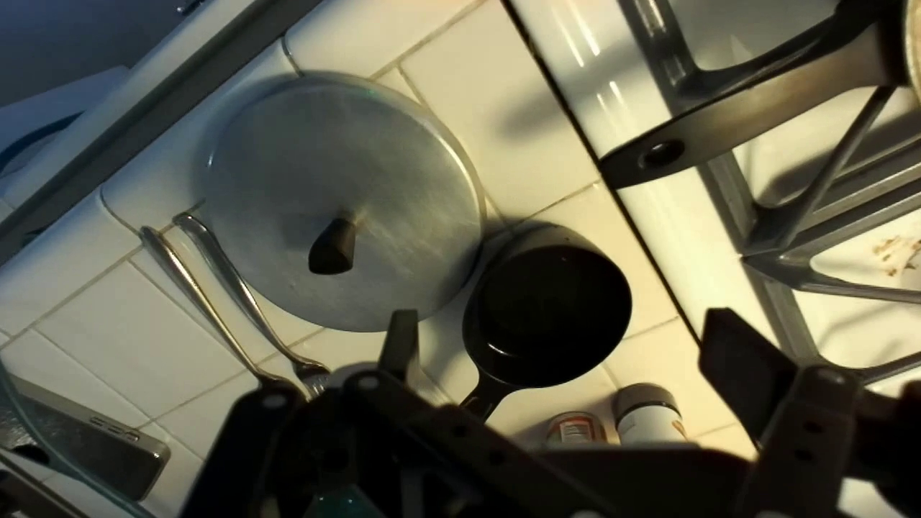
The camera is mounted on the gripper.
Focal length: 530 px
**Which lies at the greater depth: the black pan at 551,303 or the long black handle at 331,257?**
the black pan

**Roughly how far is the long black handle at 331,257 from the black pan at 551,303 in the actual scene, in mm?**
roughly 127 millimetres

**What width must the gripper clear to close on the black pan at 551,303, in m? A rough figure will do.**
roughly 0.10 metres

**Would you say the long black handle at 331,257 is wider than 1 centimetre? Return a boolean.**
true

